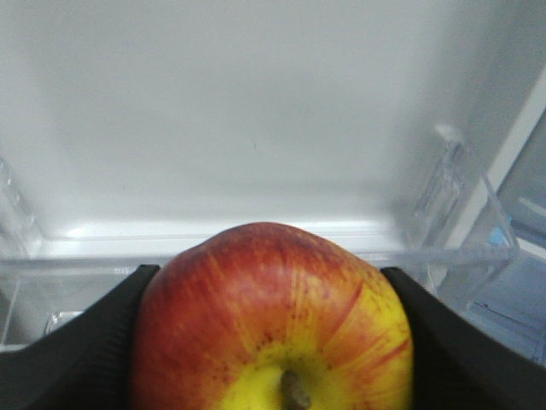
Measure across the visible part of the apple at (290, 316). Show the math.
Real size ~ 5.4 cm
Edge pixels: (137, 316), (405, 316)
Size in the image = 405 - 137 = 268 px
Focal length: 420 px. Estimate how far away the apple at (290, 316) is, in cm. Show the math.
Distance = focal length * real size / size in the image = 420 * 5.4 / 268 = 8.5 cm
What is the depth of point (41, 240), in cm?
28.7
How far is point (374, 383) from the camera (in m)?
0.08
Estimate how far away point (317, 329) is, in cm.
7.9
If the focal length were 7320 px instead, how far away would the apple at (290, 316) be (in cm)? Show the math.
Distance = focal length * real size / size in the image = 7320 * 5.4 / 268 = 147.5 cm
